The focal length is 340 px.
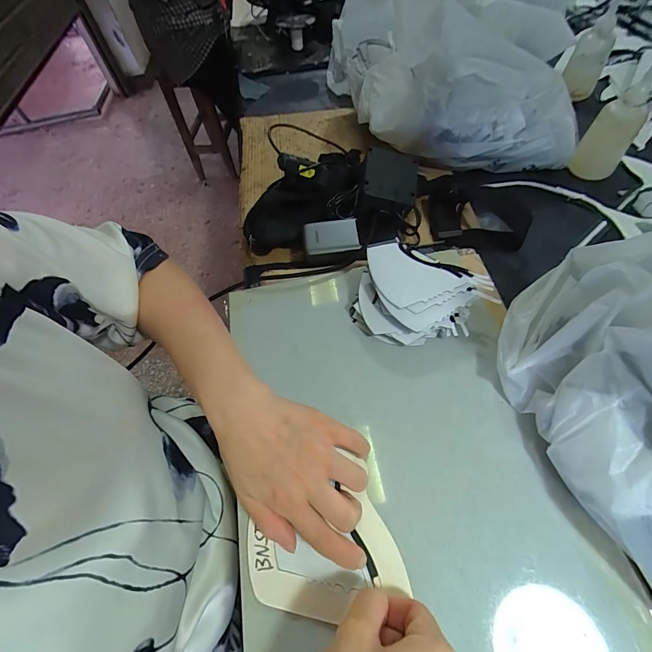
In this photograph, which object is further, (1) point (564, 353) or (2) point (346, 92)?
(2) point (346, 92)

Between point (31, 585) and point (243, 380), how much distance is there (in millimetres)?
157

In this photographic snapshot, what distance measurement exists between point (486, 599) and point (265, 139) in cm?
71.2

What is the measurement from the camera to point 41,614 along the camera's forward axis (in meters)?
0.16

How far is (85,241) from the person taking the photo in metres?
0.28

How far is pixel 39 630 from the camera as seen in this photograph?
0.527 feet

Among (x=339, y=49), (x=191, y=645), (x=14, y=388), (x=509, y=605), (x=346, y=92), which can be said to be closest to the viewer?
(x=14, y=388)

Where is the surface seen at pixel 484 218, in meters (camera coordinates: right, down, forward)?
(0.236, -0.160, 0.499)

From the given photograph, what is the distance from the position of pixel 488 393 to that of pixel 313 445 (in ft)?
0.58

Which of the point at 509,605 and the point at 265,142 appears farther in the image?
the point at 265,142

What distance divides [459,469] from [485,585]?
0.08 meters

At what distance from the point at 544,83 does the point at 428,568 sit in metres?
0.64

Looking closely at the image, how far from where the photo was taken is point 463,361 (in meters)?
0.34

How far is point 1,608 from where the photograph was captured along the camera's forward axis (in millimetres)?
156

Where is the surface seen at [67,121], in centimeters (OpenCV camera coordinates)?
(-157.9, -124.5, 204.8)

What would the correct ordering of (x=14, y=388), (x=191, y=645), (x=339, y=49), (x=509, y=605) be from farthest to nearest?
1. (x=339, y=49)
2. (x=191, y=645)
3. (x=509, y=605)
4. (x=14, y=388)

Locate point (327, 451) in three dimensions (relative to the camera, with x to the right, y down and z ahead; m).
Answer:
(0.001, 0.094, 0.251)

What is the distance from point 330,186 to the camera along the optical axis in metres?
0.48

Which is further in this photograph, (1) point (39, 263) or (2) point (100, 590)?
(1) point (39, 263)

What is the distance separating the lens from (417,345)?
35.0 centimetres

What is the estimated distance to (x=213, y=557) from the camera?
0.32 meters

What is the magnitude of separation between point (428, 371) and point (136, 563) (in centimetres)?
27.5

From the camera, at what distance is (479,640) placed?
0.757 ft
